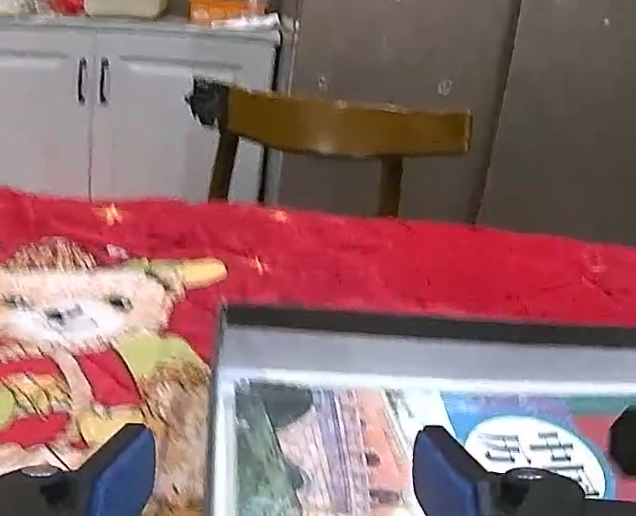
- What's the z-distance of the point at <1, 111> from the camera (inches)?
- Roughly 64.2 in from the viewpoint.
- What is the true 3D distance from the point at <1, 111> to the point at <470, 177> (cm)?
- Just about 118.9 cm.
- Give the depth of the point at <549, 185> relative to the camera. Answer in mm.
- 1495 mm from the camera.
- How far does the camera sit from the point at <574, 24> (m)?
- 1.355 m, roughly.
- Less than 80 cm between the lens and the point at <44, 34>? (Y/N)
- N
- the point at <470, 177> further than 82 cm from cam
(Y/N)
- Y
